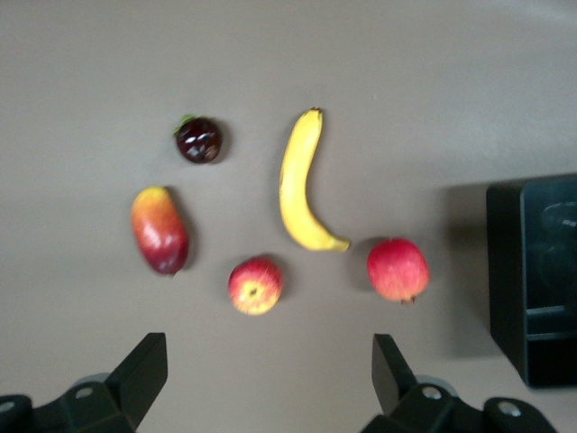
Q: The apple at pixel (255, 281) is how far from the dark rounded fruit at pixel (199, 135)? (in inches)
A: 7.7 inches
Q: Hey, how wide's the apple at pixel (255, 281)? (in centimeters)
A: I'd estimate 7.0 centimeters.
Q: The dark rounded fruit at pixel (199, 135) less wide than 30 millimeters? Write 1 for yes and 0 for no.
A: 0
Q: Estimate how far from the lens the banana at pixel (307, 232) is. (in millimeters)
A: Maybe 459 millimeters.
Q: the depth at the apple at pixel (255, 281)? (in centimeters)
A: Maybe 44.5 centimeters.
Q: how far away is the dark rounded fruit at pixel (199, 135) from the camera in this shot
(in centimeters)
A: Roughly 43.4 centimeters from the viewpoint.
